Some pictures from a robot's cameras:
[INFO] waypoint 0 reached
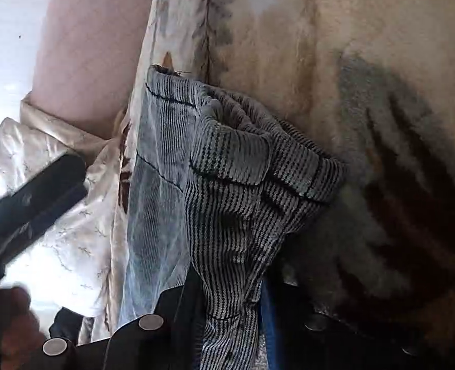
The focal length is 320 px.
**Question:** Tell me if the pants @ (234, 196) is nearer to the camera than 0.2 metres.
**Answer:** yes

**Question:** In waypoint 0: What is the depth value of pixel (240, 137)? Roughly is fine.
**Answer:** I'd estimate 0.08 metres.

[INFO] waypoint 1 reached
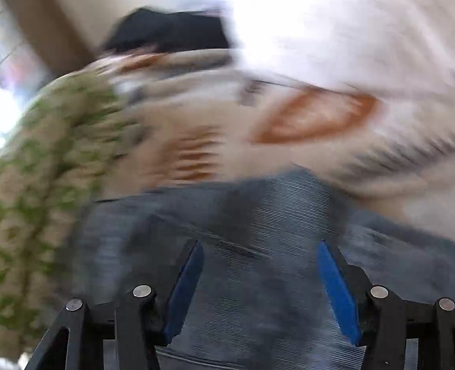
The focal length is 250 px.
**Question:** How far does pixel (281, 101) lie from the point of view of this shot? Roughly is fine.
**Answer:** It's about 0.30 metres away.

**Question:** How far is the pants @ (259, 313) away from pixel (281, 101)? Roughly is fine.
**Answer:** About 0.25 metres.

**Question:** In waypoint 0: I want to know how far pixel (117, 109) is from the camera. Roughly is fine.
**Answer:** 0.50 metres, roughly.

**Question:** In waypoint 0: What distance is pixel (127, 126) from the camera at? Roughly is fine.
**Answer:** Around 0.45 metres.

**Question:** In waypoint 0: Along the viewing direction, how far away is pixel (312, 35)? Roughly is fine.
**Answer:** 0.09 metres or so.

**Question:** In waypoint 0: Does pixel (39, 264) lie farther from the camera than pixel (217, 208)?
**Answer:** yes

